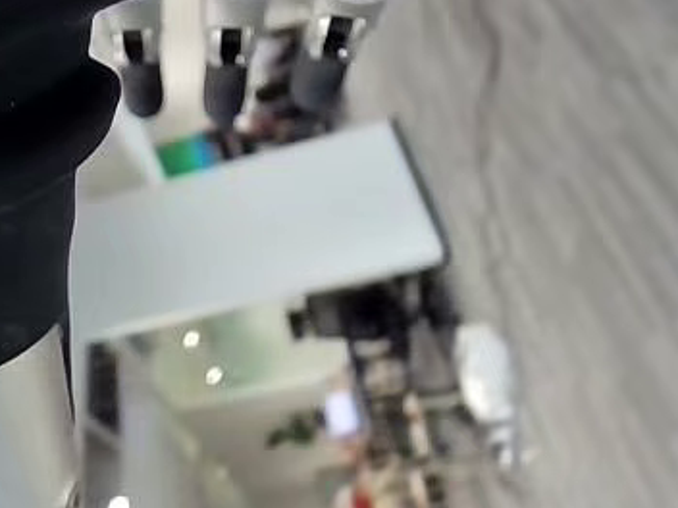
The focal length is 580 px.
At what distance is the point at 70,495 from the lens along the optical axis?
0.088 meters

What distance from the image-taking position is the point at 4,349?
6.7 centimetres

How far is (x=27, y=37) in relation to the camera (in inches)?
1.86

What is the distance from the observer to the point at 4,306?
64 mm

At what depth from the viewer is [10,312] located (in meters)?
0.065

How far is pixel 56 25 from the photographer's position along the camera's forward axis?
4.9cm

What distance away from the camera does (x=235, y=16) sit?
10.8cm

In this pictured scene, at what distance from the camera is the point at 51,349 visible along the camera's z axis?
0.074m

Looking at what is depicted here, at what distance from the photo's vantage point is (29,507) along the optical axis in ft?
0.261
